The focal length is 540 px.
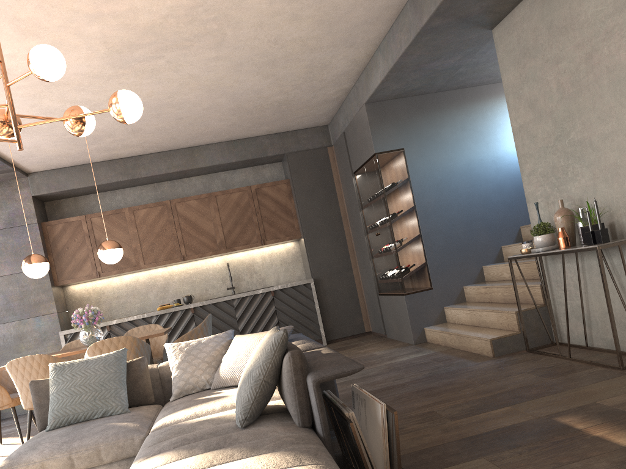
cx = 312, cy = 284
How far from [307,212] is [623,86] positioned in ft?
15.3

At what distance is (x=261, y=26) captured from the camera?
4359mm

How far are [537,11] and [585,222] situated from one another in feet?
5.35

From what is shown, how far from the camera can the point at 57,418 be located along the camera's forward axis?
3.44 metres

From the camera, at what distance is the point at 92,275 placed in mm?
7261

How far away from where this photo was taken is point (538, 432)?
272 cm

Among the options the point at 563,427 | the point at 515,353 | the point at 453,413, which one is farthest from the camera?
the point at 515,353

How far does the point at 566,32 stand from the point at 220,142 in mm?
4759

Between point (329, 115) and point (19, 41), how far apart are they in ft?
13.6

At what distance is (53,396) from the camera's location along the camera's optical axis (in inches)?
138

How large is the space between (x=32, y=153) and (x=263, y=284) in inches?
134

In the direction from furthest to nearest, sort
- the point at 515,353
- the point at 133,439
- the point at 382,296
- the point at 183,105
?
the point at 382,296 → the point at 183,105 → the point at 515,353 → the point at 133,439

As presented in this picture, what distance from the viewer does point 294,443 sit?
2.17 metres

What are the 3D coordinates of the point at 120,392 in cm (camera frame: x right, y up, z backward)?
(-126, -72, -354)

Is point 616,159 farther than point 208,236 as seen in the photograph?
No

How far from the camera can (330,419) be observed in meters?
2.97

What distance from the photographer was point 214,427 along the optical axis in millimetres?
2598

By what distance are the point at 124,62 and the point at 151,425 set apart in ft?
9.90

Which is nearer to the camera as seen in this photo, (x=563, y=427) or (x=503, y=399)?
(x=563, y=427)

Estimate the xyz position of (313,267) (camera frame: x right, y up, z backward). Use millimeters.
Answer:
(4, 228, -7606)

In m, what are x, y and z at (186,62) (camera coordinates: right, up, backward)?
(-1.11, 1.94, -4.73)

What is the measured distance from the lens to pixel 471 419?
10.3ft
